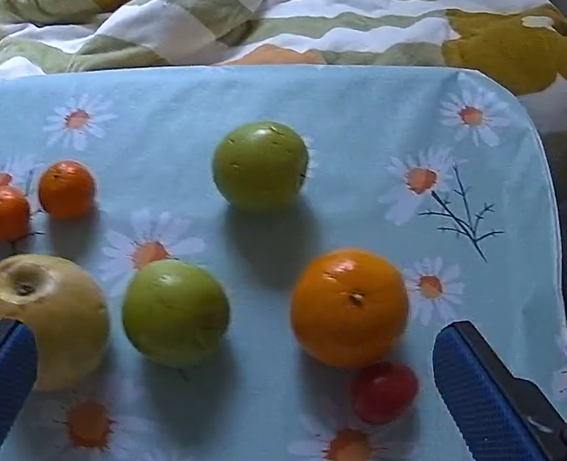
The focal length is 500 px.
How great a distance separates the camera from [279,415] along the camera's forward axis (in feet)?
0.794

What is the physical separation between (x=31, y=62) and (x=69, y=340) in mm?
549

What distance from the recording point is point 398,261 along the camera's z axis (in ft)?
0.936

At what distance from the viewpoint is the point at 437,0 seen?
67.6 cm

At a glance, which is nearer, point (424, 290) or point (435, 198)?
point (424, 290)

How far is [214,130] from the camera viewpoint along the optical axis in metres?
0.333

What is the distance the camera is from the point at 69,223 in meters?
0.295

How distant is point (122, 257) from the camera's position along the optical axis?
0.285 m

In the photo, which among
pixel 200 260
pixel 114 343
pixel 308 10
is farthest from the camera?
pixel 308 10

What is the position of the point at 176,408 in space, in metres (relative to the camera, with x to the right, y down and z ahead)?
(-0.054, 0.093, 0.242)

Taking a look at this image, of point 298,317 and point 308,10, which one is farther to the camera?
point 308,10

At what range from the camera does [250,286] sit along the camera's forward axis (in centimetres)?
27.8

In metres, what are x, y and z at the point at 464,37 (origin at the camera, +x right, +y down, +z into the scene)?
(0.236, -0.238, 0.567)

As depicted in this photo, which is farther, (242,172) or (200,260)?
(200,260)

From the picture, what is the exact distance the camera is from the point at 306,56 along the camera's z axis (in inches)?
22.86

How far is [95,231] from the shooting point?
0.293 meters

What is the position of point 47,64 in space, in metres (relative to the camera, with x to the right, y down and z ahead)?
(-0.329, -0.231, 0.611)

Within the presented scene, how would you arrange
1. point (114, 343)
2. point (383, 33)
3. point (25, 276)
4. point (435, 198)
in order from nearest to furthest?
point (25, 276) → point (114, 343) → point (435, 198) → point (383, 33)

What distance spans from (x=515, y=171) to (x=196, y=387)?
0.242 m

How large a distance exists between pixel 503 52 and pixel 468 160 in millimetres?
273

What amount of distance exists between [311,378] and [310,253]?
73mm

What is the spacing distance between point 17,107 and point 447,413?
37.1 centimetres

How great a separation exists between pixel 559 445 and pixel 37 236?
0.989 ft
